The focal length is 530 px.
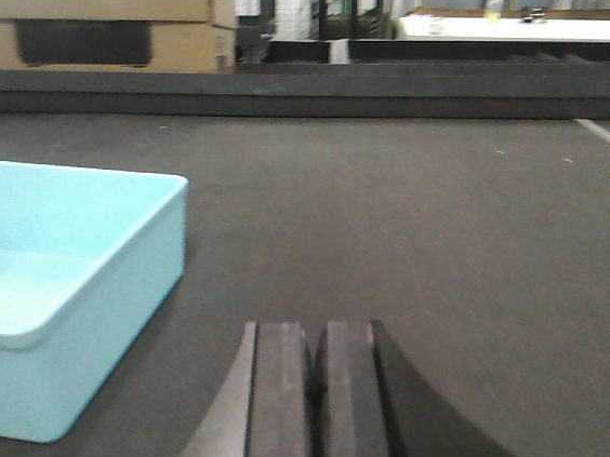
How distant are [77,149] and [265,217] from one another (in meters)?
0.394

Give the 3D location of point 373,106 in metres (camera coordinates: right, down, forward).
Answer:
(0.126, -0.226, 0.980)

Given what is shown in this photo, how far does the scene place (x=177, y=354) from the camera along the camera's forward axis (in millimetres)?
431

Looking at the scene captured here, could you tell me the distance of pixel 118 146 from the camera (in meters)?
0.862

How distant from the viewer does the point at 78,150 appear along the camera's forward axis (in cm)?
84.8

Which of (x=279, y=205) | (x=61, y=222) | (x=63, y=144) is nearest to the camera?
(x=61, y=222)

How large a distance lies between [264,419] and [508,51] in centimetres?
185.4

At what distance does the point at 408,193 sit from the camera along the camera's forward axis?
2.280ft

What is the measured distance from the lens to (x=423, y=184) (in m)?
0.722

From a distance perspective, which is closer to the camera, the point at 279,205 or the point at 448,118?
the point at 279,205

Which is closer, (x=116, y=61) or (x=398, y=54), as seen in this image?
(x=116, y=61)

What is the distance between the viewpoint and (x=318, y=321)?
0.466 meters

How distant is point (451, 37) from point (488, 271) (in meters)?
1.659

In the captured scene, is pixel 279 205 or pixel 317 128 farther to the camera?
pixel 317 128

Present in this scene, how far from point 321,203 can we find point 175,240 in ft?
0.751

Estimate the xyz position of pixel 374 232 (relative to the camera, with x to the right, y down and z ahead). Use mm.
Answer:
(79, 5, 603)

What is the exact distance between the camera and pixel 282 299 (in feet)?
1.618

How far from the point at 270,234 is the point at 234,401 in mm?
514

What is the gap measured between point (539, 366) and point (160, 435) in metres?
0.280

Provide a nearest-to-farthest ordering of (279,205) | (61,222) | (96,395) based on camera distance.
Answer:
1. (96,395)
2. (61,222)
3. (279,205)

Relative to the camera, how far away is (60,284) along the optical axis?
0.501m

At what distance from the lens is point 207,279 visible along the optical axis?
52.5cm

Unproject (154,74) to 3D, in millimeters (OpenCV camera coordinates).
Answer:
(-271, -279, 964)
